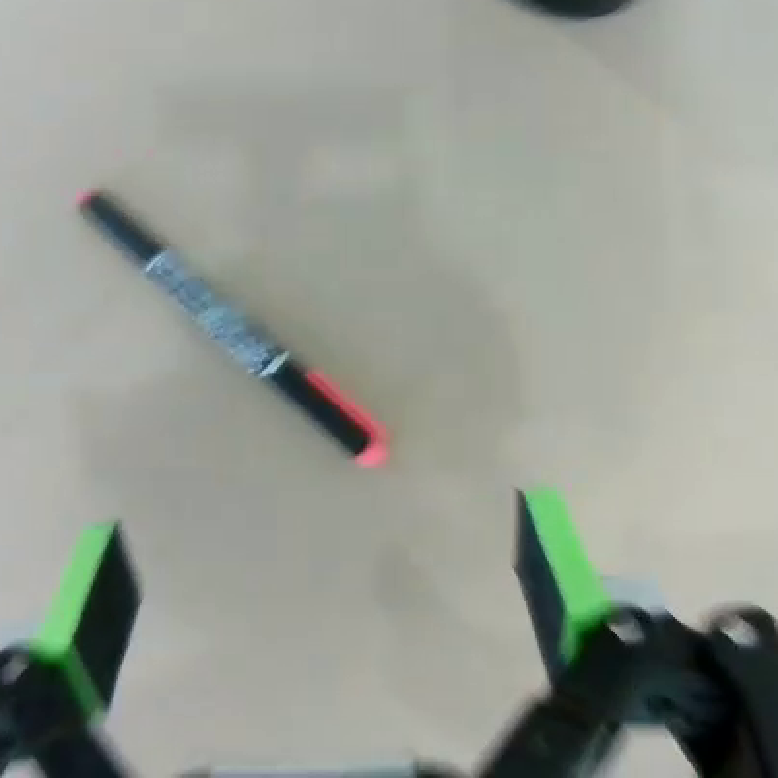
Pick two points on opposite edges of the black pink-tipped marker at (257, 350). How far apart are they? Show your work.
Actual size ~ 13.8 cm
Endpoints: (77, 200), (384, 456)
Size in pixels = sqrt((384 - 77)**2 + (456 - 200)**2) = 400 px
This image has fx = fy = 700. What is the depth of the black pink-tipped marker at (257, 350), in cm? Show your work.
Depth = focal length * actual size / size in pixels = 700 * 13.8 / 400 = 24.1 cm
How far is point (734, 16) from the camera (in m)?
0.221
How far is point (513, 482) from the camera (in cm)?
24.9
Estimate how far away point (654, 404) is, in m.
0.244
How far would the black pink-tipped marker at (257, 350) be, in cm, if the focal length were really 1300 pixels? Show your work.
Depth = focal length * actual size / size in pixels = 1300 * 13.8 / 400 = 44.9 cm
